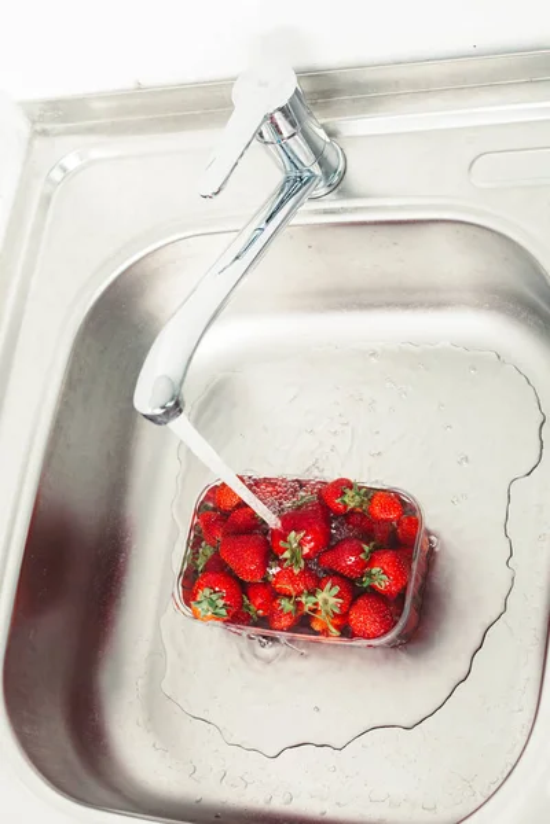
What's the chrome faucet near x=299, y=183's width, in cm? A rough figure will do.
6 centimetres
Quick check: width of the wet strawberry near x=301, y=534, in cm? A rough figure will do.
4 centimetres
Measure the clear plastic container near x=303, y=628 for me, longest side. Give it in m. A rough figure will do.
0.17 metres
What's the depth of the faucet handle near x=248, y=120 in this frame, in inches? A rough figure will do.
38 inches
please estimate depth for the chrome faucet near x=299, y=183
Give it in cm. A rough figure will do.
105 centimetres
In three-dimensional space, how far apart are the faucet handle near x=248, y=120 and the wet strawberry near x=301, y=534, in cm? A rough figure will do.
29 centimetres
